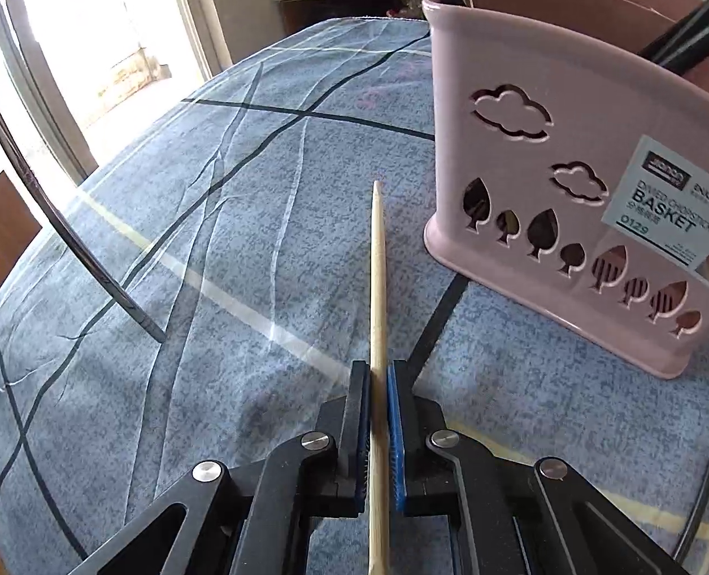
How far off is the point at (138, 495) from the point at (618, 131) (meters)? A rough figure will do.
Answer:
0.21 meters
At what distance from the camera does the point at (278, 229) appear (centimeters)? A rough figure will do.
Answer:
18 centimeters
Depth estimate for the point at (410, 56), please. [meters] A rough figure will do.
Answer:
0.30 meters
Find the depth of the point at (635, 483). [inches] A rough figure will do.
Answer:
3 inches
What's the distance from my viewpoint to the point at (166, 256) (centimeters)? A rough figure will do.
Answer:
18 centimeters
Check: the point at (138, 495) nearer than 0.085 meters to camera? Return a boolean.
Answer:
false
